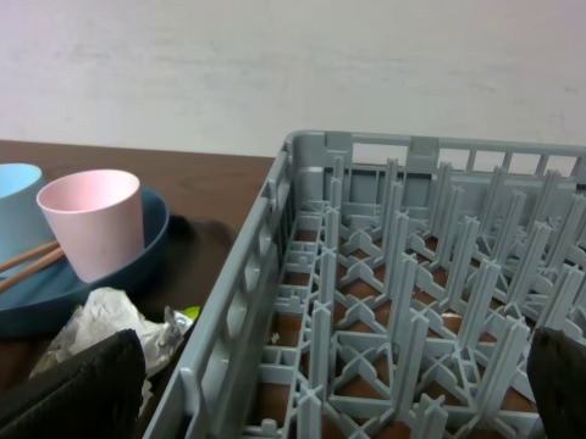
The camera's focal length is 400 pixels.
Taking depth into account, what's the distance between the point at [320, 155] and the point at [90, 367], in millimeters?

364 mm

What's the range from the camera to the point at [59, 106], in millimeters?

631 mm

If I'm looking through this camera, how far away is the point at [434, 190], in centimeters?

41.4 cm

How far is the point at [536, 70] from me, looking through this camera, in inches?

18.9 in

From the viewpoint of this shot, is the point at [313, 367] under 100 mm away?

no

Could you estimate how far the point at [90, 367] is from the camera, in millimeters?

80 mm

